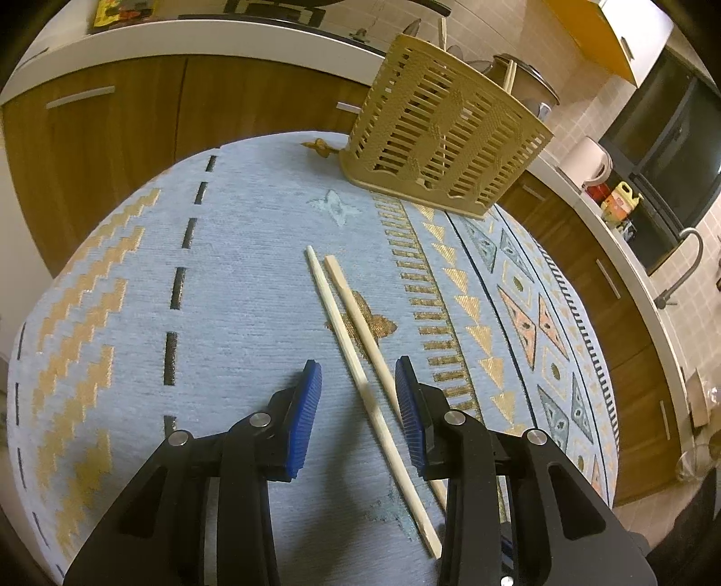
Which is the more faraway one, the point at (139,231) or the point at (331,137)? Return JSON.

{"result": "point at (331,137)"}

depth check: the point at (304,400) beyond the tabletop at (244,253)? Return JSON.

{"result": false}

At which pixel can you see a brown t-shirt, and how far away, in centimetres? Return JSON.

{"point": null, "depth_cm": null}

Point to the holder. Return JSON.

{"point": [444, 135]}

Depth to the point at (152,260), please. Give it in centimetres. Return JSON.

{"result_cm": 13}

